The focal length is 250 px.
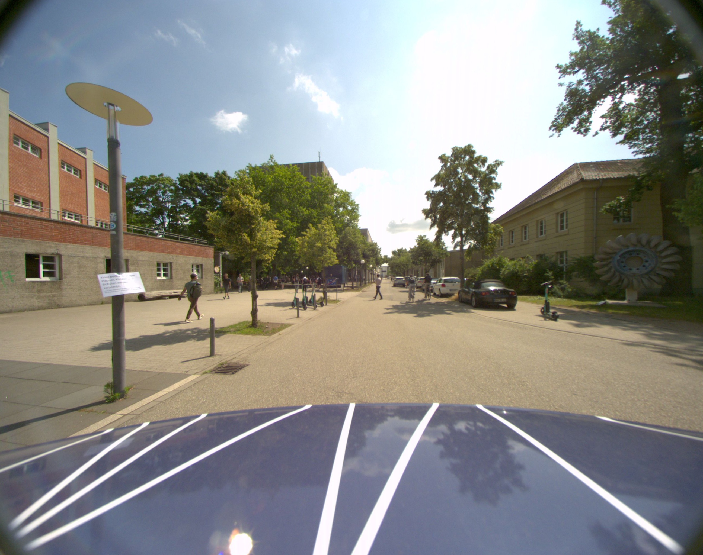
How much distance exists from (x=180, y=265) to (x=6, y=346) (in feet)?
43.4

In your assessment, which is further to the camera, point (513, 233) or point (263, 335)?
point (513, 233)

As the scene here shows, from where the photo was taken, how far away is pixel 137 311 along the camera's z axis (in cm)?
1161

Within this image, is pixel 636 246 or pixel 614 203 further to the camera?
pixel 614 203

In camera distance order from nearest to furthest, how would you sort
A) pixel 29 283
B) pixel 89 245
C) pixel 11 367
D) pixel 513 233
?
1. pixel 11 367
2. pixel 29 283
3. pixel 89 245
4. pixel 513 233

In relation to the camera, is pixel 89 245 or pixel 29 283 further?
pixel 89 245

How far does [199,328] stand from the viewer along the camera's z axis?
326 inches

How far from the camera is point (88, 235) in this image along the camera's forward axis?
41.2ft

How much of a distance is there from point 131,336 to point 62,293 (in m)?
8.58

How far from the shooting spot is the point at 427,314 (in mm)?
10499

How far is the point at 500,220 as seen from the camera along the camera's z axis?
28.0m

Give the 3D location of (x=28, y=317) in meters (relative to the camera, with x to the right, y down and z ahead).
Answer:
(-12.83, 1.46, 9.78)

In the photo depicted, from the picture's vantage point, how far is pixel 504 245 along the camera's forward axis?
94.0ft

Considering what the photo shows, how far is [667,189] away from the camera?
1412 centimetres

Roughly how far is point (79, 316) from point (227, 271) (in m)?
23.1

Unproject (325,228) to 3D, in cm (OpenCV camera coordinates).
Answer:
(-175, -337, 1600)

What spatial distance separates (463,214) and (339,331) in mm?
10457

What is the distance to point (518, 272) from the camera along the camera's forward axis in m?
18.2

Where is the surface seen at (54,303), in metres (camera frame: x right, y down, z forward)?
(-13.60, 1.04, 11.27)

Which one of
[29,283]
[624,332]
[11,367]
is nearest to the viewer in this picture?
[11,367]

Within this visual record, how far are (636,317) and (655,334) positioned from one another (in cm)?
343

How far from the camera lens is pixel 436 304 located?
558 inches

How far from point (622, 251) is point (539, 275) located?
6814mm
